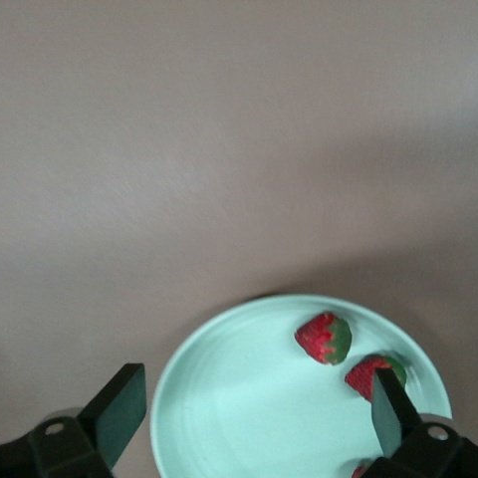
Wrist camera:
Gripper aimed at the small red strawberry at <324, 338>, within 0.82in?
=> nope
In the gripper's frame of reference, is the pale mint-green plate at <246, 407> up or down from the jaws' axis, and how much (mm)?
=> The gripper should go 68mm down.
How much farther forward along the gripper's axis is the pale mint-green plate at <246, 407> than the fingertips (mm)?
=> The pale mint-green plate at <246, 407>: 111mm.
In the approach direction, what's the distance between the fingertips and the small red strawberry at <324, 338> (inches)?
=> It's 3.1in.
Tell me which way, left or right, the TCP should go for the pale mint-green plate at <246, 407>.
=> Hmm, left.
